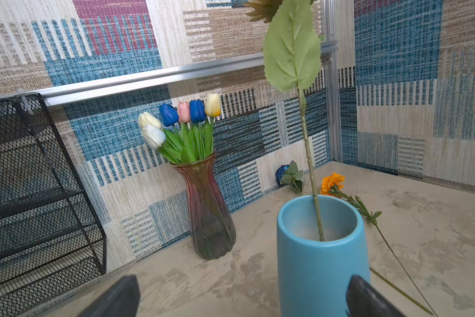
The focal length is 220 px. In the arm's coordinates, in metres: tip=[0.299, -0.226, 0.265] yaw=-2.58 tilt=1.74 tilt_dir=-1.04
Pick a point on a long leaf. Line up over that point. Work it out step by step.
Long leaf: at (292, 43)
Spot straight below the gripper: below the image
Gap right in the image ≈ 0.069 m
Gap up in the image ≈ 0.151 m
Image right, in the arm's axes = (cos(yaw), sin(yaw)) = (cos(-2.58), sin(-2.58)) = (-0.846, -0.533)
Image up, in the arm's axes = (-sin(yaw), cos(yaw)) = (0.533, -0.846)
Move = gap right × image right + gap up × image up = 0.069 × (-0.846, -0.533) + 0.151 × (0.533, -0.846) = (0.022, -0.165) m
Target = tip + move = (0.299, -0.226) + (0.022, -0.165) = (0.321, -0.391) m
Length of the move = √(0.022² + (-0.165)²) = 0.166 m
Lined up to begin with (within 0.02 m)? 0.166 ≥ 0.02, so no
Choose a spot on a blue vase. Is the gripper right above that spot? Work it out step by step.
Blue vase: at (318, 267)
Spot straight below the gripper: below the image
Gap right in the image ≈ 0.048 m
Gap up in the image ≈ 0.060 m
Image right, in the arm's axes = (cos(yaw), sin(yaw)) = (cos(-2.58), sin(-2.58)) = (-0.846, -0.533)
Image up, in the arm's axes = (-sin(yaw), cos(yaw)) = (0.533, -0.846)
Move = gap right × image right + gap up × image up = 0.048 × (-0.846, -0.533) + 0.060 × (0.533, -0.846) = (-0.009, -0.076) m
Target = tip + move = (0.299, -0.226) + (-0.009, -0.076) = (0.290, -0.302) m
Length of the move = √((-0.009)² + (-0.076)²) = 0.077 m
Lined up (within 0.02 m)? 0.077 ≥ 0.02, so no
